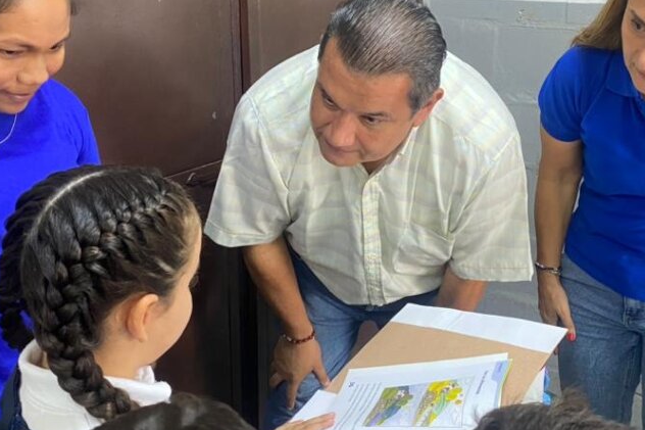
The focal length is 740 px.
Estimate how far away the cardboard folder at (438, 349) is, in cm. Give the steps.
Endpoints: (327, 387), (550, 356)
Actual size ~ 35.9 cm
Apparent size = sqrt((550 - 327)**2 + (387 - 356)**2) = 225 px
Depth = focal length * actual size / apparent size = 740 * 35.9 / 225 = 118.1 cm
